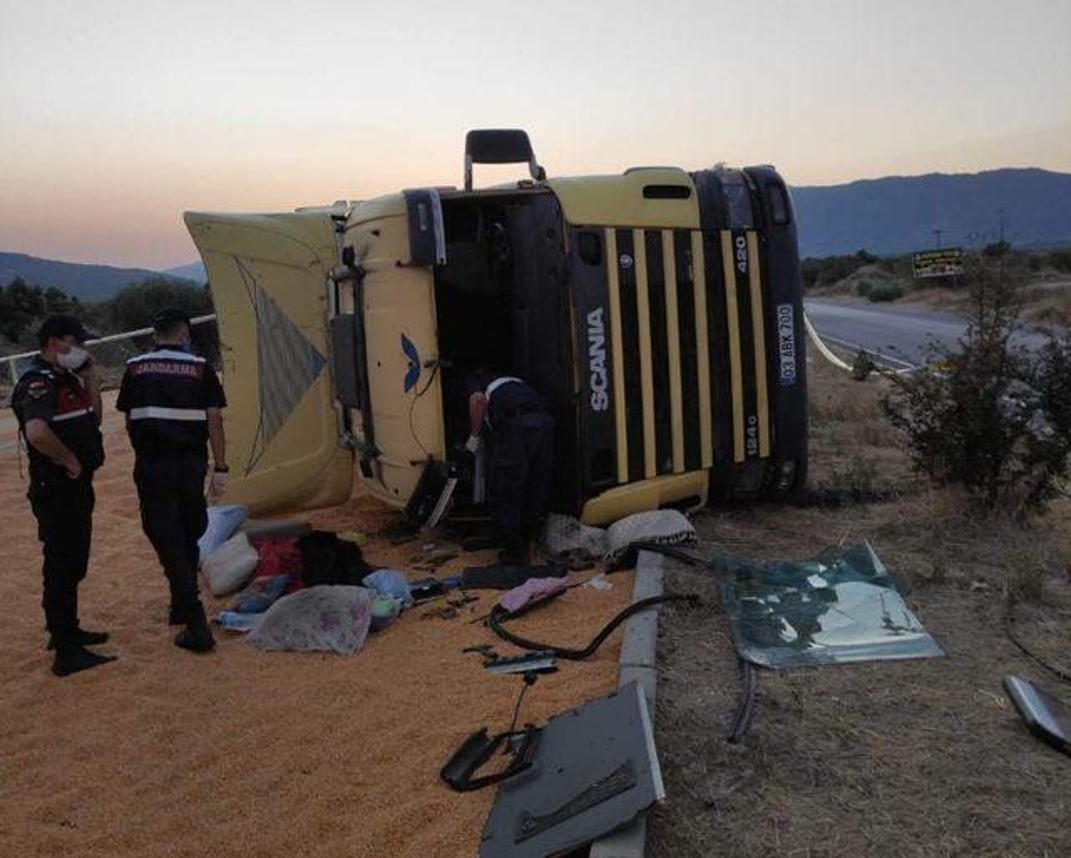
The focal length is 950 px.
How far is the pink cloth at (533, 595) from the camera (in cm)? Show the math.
Edge pixels: (499, 607), (567, 577)
Actual size ≈ 42.2 cm
Size in the image = √((567 − 499)² + (607 − 577)²) = 74 px
Depth = focal length × actual size / size in the image = 950 × 42.2 / 74 = 541.8 cm
